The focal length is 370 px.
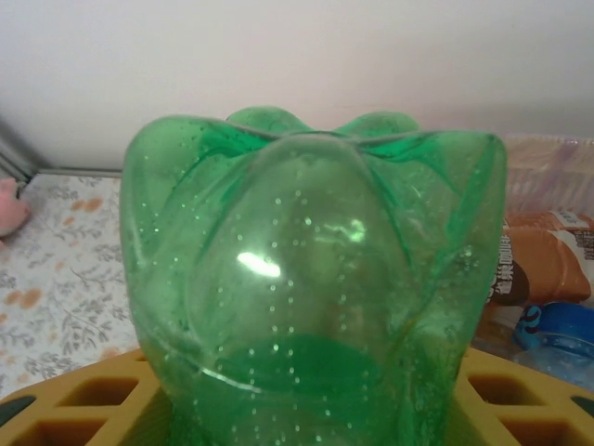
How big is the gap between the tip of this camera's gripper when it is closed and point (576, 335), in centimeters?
17.8

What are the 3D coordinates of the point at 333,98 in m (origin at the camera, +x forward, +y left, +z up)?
(0.522, -0.051, 0.177)

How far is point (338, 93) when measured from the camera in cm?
51.3

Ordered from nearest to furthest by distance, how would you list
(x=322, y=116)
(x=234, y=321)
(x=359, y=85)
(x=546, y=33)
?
(x=234, y=321) → (x=546, y=33) → (x=359, y=85) → (x=322, y=116)

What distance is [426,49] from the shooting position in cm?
43.0

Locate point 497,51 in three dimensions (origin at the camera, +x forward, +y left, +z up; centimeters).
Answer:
(41.0, -22.6, 19.3)

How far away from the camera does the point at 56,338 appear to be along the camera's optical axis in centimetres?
56.6

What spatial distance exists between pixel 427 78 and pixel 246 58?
244 millimetres

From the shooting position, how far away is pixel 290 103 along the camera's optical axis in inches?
21.68

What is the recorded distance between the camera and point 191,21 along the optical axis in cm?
48.1

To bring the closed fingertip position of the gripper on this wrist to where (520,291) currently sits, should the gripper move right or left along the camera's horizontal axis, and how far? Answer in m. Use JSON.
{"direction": "right", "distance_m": 0.120}

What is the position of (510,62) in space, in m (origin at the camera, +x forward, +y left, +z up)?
(0.417, -0.244, 0.183)

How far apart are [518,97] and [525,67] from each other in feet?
0.13

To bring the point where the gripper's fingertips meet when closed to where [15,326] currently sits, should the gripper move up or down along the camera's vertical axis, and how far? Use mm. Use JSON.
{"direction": "down", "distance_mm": 138}

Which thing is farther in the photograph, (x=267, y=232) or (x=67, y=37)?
(x=67, y=37)

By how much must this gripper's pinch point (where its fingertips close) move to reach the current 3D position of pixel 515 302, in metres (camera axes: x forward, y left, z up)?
(0.109, -0.121, -0.011)

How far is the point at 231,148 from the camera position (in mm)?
73

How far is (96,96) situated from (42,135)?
268 mm

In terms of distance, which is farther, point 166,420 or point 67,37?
point 67,37

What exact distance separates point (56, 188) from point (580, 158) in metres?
0.91

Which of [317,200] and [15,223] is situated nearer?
[317,200]

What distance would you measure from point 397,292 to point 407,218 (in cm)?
1.5

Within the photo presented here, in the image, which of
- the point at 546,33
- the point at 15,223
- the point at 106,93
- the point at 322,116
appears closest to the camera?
the point at 546,33

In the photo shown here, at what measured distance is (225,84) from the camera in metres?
0.55

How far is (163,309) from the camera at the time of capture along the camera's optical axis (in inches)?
2.51

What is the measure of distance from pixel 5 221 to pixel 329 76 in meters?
0.67

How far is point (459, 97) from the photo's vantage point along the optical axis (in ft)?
1.54
